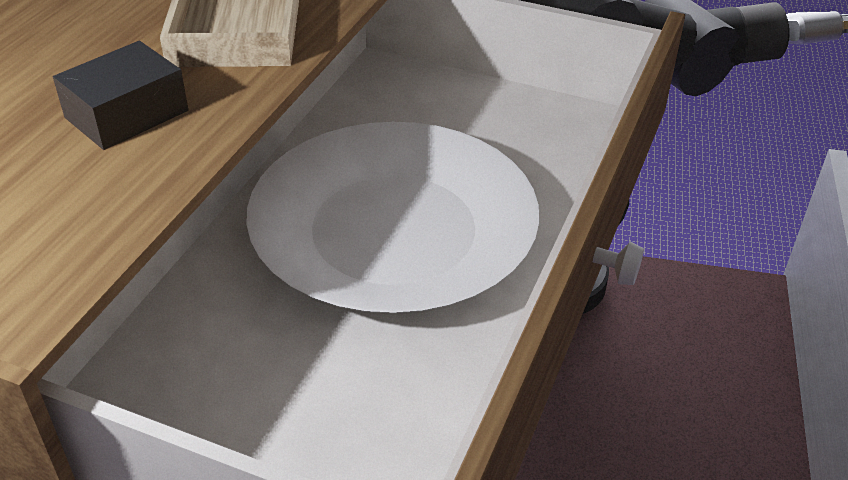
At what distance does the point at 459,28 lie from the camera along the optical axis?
82.8 centimetres

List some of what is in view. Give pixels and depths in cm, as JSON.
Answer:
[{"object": "plate", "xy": [392, 217], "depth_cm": 69.9}]

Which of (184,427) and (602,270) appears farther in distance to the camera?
(602,270)

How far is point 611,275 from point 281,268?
725 mm

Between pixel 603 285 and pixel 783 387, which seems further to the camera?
pixel 603 285

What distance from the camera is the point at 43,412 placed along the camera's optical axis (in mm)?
483

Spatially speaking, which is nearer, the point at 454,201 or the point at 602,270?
the point at 454,201

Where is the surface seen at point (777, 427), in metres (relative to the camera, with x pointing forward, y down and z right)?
(1.096, 0.212, 0.399)

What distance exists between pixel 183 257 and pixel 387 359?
0.170 metres

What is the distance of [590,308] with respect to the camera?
1.219m

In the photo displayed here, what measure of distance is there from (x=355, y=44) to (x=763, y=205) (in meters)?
2.052

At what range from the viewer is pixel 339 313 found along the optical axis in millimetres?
634

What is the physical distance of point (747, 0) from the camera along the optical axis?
3504mm

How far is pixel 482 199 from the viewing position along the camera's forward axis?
708 millimetres

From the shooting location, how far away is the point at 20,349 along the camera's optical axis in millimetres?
476

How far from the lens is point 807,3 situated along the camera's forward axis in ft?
11.458

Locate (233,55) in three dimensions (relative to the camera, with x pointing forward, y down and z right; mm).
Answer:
(661, -126, -130)

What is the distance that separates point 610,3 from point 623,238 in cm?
167.2
